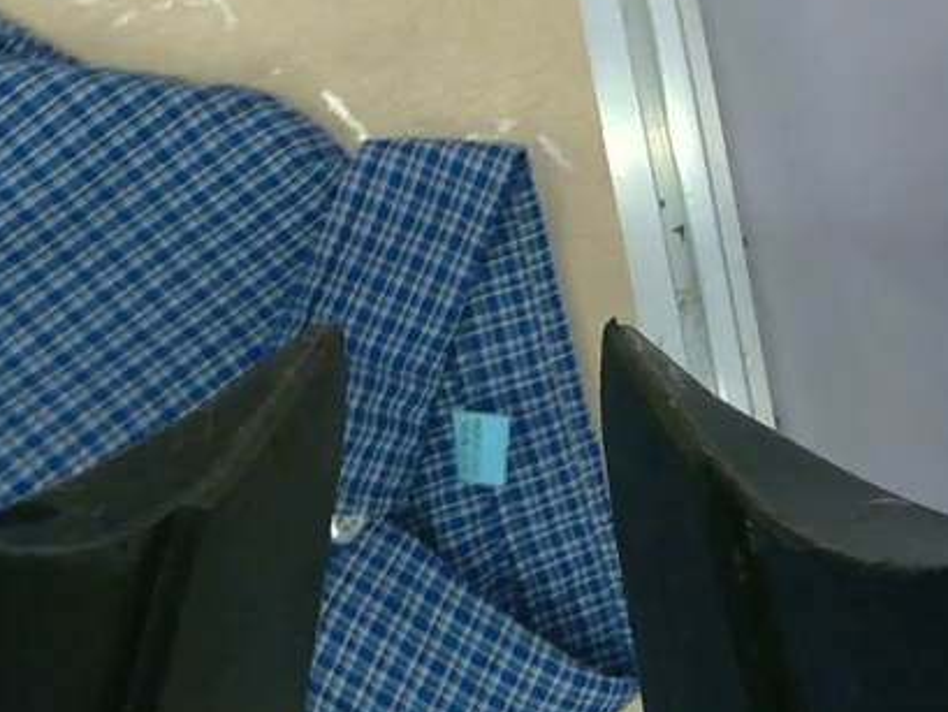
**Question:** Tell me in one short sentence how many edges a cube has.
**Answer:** A cube has 12 edges.

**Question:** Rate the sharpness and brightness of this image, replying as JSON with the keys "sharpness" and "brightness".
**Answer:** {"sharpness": "slightly soft", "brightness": "moderate"}

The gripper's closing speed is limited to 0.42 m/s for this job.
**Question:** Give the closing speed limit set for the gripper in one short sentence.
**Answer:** The gripper's closing speed limit is 0.42 m/s.

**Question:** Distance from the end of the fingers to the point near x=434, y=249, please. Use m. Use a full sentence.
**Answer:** The Euclidean distance from the gripper fingertips to the point near x=434, y=249 is 0.102 metres.

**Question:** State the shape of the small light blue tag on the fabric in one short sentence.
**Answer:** It is roughly rectangular.

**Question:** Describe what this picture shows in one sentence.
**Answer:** Two dark gripper fingers reach over a blue and white checked cloth garment lying on a tan surface, with a metal strip and a grey area to the right.

